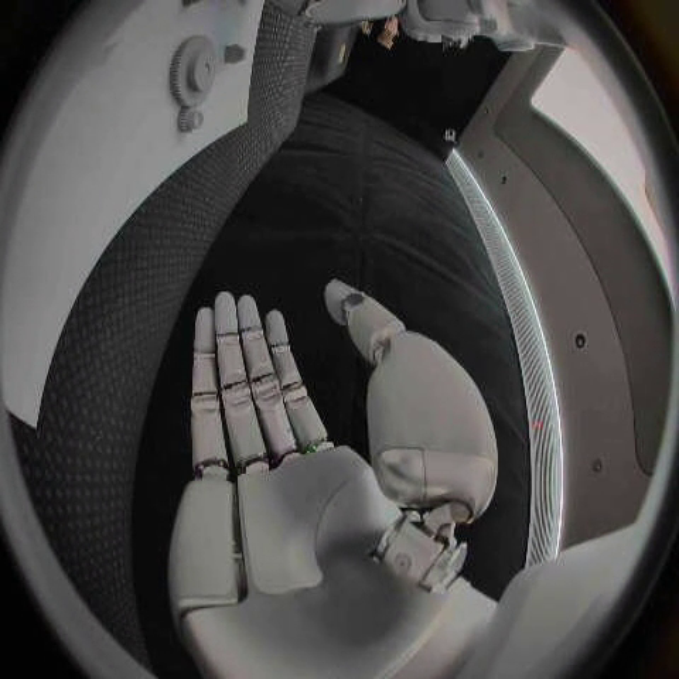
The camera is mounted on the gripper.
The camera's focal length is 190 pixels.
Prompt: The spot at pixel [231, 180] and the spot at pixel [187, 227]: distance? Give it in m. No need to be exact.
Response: 0.13

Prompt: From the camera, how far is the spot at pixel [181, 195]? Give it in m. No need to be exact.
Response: 0.16

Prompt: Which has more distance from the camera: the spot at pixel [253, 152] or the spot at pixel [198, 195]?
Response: spot at pixel [253, 152]

